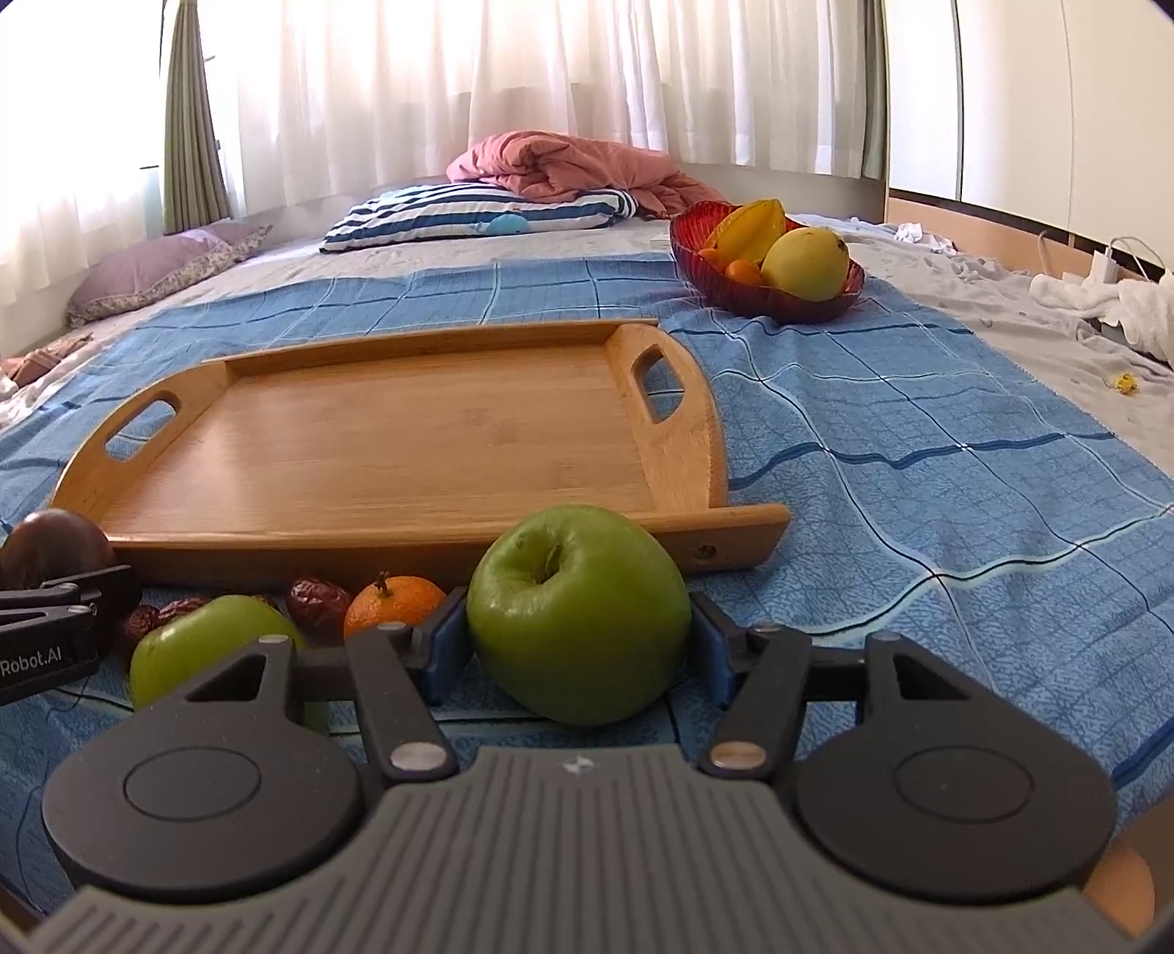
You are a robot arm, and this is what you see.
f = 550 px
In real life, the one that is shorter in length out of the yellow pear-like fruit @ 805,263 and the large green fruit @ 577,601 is the large green fruit.
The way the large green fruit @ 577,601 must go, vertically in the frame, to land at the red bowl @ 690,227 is up.
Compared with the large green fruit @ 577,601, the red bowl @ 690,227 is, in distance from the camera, farther.
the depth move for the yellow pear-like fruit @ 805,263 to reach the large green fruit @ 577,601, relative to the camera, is closer
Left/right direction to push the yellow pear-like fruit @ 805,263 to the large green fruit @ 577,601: left.
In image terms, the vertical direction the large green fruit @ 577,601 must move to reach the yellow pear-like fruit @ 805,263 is up.
